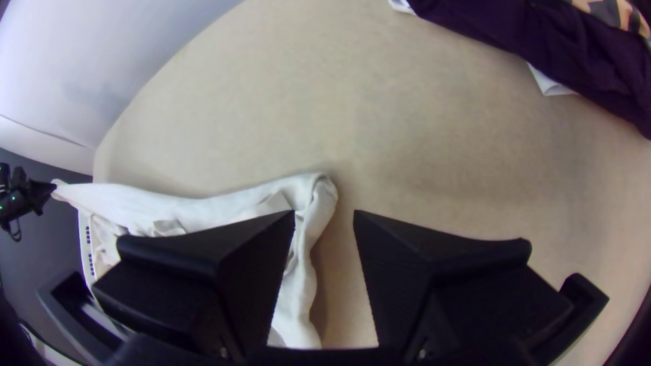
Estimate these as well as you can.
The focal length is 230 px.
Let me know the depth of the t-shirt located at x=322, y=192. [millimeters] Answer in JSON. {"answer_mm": 136}
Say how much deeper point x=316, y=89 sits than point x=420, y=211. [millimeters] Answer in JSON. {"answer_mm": 47}
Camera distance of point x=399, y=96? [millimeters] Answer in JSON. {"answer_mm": 150}
